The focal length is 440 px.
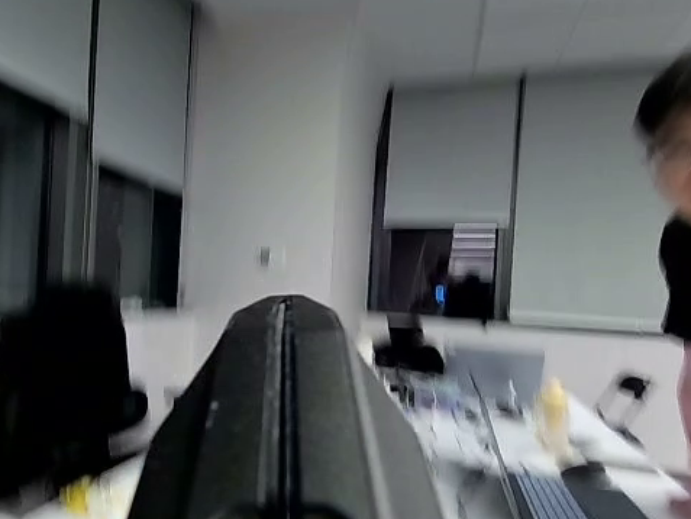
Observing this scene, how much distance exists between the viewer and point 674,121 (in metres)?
0.596

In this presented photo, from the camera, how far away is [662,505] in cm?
90.3

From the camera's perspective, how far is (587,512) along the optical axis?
32.81 inches

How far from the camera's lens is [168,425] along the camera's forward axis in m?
0.063

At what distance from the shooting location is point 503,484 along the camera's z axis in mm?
944

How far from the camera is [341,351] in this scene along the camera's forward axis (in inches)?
2.88

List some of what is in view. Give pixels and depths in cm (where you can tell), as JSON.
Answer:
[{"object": "black office chair", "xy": [51, 390]}, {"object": "laptop", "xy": [494, 380]}, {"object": "keyboard", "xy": [549, 497], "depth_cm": 88.0}]

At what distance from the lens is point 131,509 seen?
0.176 feet

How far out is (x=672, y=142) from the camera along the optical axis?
0.603 meters
